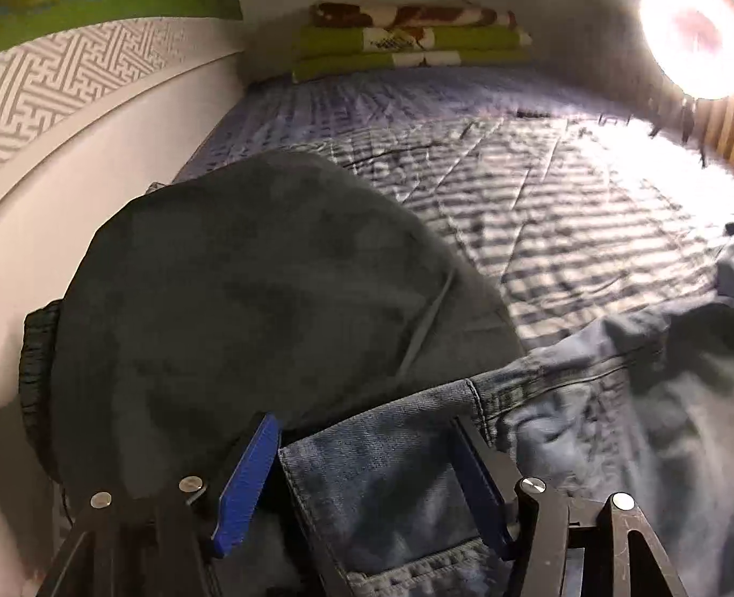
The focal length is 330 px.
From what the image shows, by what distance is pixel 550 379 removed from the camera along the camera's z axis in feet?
0.412

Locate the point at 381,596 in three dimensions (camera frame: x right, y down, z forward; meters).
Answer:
(0.006, 0.107, 0.083)

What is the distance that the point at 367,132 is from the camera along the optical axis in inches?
19.68

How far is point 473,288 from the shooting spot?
0.529ft

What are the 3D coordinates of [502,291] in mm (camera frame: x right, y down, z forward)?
(105, -7, 242)

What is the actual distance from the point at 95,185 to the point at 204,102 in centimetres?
53.2

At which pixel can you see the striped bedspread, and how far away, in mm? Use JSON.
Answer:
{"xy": [575, 206], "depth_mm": 303}

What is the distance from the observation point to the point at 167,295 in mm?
149

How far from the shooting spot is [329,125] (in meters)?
0.565

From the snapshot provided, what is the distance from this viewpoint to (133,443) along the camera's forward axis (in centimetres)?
10.1

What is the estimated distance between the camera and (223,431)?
0.112 meters

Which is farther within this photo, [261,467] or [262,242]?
[262,242]

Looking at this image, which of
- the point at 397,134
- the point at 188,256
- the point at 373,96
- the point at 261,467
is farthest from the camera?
the point at 373,96

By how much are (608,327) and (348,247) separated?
15.5 centimetres

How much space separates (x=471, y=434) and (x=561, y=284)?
20.0cm

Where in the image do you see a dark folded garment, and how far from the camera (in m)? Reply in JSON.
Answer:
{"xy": [253, 297], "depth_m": 0.152}

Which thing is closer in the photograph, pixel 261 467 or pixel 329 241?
pixel 261 467

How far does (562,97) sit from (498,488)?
0.922 metres

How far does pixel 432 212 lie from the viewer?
0.319 m

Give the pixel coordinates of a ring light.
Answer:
(693, 39)
